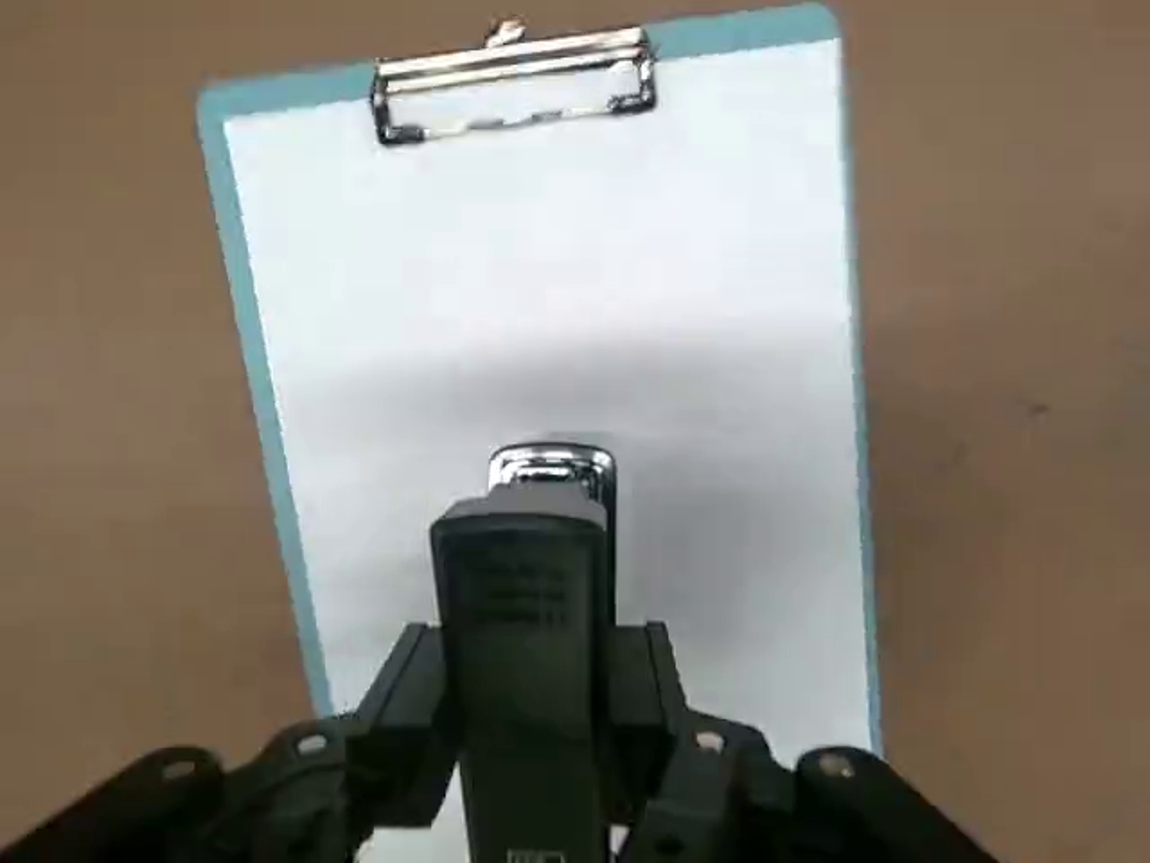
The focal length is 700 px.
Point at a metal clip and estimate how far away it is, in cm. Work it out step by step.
Location: (505, 58)
Edge pixels: (371, 93), (652, 56)
Apparent span = √((652 - 371)² + (93 - 56)²) = 283 px
True span ≈ 9.5 cm
Depth = focal length × true span / apparent span = 700 × 9.5 / 283 = 23.5 cm
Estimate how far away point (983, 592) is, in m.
0.267
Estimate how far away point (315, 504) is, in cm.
26.1
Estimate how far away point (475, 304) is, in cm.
24.8
